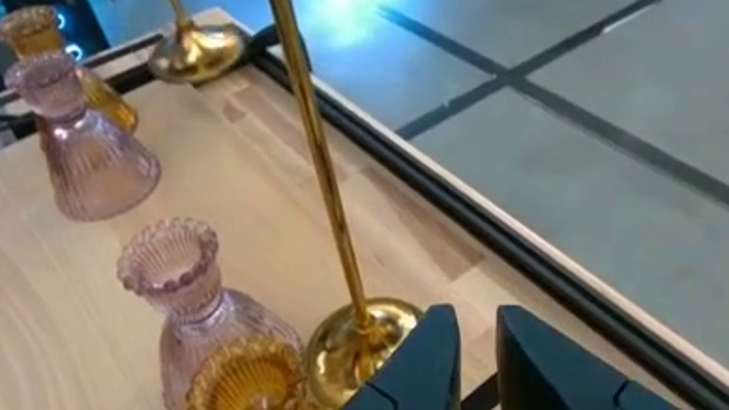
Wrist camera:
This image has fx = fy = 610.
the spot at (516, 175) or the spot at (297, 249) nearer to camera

the spot at (297, 249)

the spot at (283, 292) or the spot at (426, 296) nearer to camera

the spot at (283, 292)

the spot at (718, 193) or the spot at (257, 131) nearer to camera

the spot at (257, 131)

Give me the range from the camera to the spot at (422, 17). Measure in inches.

approx. 105.7 in

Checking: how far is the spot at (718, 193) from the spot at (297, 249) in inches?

approx. 66.7 in

